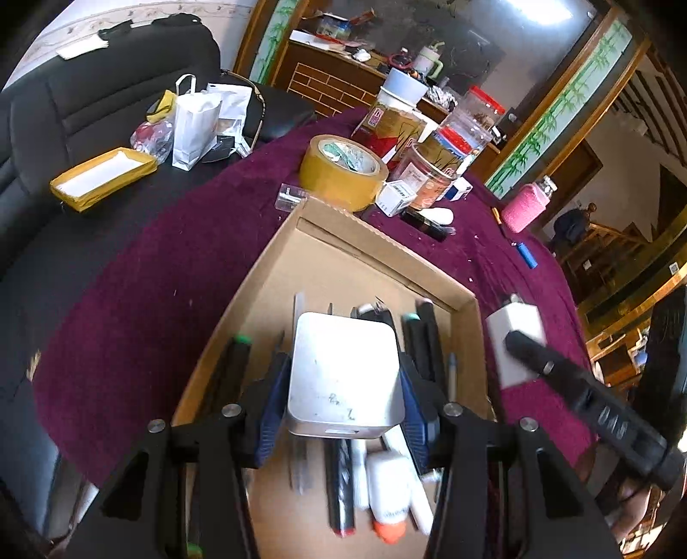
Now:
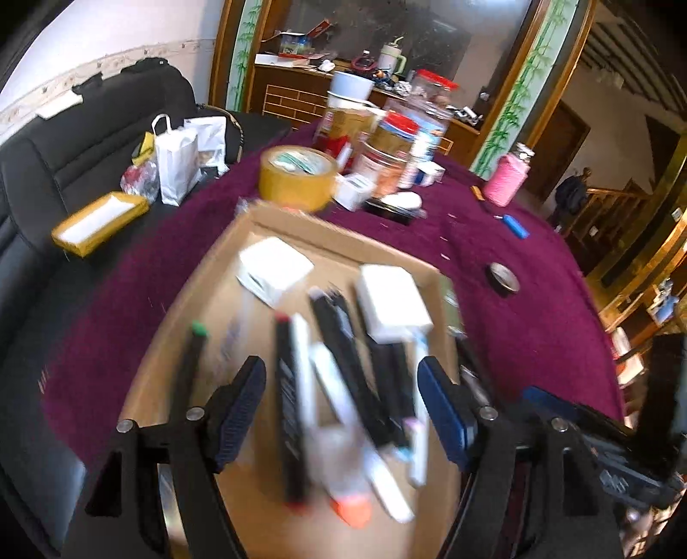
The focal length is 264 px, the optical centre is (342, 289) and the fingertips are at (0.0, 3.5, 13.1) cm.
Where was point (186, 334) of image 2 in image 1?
[228, 340]
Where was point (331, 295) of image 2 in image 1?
[378, 309]
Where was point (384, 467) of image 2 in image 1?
[420, 488]
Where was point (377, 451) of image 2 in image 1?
[416, 474]
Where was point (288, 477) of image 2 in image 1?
[335, 502]
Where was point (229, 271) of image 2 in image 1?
[274, 270]
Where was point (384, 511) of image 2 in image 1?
[415, 527]
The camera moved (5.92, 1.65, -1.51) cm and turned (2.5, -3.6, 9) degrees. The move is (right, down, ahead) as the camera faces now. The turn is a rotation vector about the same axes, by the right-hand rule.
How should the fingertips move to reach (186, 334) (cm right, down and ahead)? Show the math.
Match in image 1: (228, 340)
Lens distortion: too large to triangulate
Estimated depth ≈ 17.0 cm
Right of the camera ≈ -11.6 cm
Down from the camera ≈ 3.3 cm
Offset = (right, down, depth) − fingertips = (-11.6, 3.3, 17.0) − (0.0, 3.5, 13.1) = (-11.6, -0.2, 3.9) cm
Between the fingers? no
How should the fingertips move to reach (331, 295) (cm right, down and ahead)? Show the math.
Match in image 1: (378, 309)
Lens distortion: small
Without the rotation = (378, 309) rotated by (-2.5, 3.6, -9) degrees = (399, 314)
Shift in x = 399 − 331 = 68 px
Pixels from centre = 399 − 342 = 57 px
Depth = (focal length × move right − pixels from centre × move ahead) ÷ shift = (264 × 5.92 − 57 × (-1.51)) ÷ 68 = (1562.88 − (-86.07)) ÷ 68 = 1648.95 ÷ 68 = 24.2 cm
Right of the camera = (x − centre x) × depth ÷ focal length = (331 − 342) × 24.2 ÷ 264 = -1.0 cm
Down from the camera = (y − centre y) × depth ÷ focal length = (295 − 289) × 24.2 ÷ 264 = 0.5 cm
Offset = (right, down, depth) − fingertips = (-1.0, 0.5, 24.2) − (0.0, 3.5, 13.1) = (-1.0, -3.0, 11.1) cm
Between the fingers? no
